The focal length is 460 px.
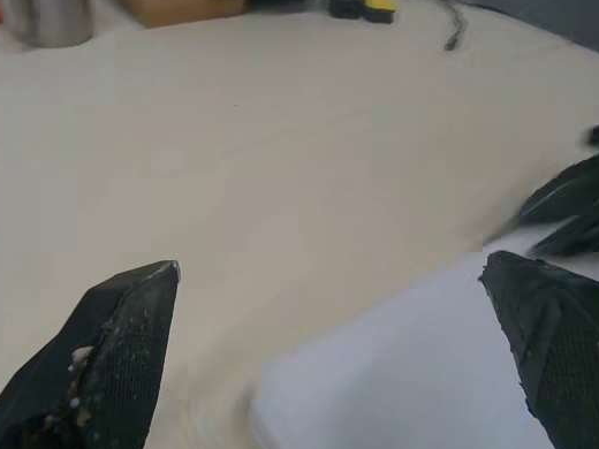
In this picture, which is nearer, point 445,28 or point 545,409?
point 545,409

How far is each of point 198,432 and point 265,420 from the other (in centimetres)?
2.6

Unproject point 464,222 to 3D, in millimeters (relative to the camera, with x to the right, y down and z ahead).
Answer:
(100, -1, 272)

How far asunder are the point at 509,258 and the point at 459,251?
0.159 metres

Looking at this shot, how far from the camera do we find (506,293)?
3.70 inches

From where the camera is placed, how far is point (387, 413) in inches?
7.02

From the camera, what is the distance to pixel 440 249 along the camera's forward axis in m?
0.251

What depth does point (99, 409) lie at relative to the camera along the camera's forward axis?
0.062 metres

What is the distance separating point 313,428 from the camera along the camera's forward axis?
0.171m

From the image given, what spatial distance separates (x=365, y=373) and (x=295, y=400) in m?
0.032

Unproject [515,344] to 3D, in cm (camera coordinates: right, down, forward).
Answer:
(4.4, 2.4, 9.0)

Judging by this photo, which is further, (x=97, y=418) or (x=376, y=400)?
(x=376, y=400)

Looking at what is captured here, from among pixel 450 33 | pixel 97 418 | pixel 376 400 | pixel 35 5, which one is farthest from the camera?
pixel 450 33

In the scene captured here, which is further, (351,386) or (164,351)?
(351,386)

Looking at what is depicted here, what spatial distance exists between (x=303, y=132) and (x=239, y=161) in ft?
0.203

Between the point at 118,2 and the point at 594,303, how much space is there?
552mm

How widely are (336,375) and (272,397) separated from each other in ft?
0.093

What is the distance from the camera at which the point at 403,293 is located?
22.2 centimetres

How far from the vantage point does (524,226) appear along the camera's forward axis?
0.271m

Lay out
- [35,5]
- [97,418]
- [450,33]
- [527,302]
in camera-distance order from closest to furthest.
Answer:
[97,418] → [527,302] → [35,5] → [450,33]

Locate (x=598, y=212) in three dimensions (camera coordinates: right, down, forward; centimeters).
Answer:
(15.9, -0.6, 23.8)

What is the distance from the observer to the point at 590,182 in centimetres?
24.3

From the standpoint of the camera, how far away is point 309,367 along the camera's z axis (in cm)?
18.9
